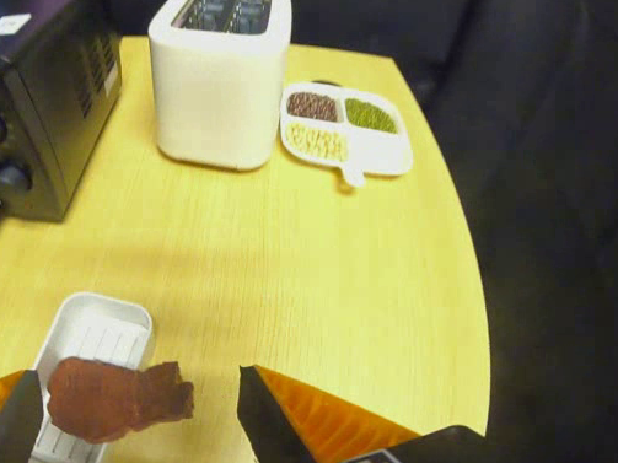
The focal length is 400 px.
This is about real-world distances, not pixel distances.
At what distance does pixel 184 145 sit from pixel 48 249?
0.592 feet

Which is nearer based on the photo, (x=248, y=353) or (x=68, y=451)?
(x=68, y=451)

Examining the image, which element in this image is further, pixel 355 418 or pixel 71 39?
pixel 71 39

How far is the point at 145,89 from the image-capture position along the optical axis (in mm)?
475

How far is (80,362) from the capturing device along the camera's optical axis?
22.3 centimetres

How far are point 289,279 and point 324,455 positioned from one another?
26.0cm

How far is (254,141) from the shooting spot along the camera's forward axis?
0.38 m

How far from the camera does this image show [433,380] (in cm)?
32.1

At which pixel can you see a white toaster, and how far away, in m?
(218, 74), 0.314 m

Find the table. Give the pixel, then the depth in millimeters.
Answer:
(295, 297), 341 millimeters

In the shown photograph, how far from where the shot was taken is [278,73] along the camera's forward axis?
0.33 metres

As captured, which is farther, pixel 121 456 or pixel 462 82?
pixel 462 82

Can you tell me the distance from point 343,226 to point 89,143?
0.28 metres

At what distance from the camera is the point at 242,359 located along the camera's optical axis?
298 millimetres

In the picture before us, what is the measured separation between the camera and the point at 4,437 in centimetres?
7.3

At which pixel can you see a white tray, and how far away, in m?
[96,344], 0.253 m

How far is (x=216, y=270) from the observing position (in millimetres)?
338

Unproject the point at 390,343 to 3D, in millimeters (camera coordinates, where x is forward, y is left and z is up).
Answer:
(334, -77, -106)

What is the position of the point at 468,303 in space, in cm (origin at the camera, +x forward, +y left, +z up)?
(37.5, -16.7, -7.9)

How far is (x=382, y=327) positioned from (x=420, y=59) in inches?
28.86
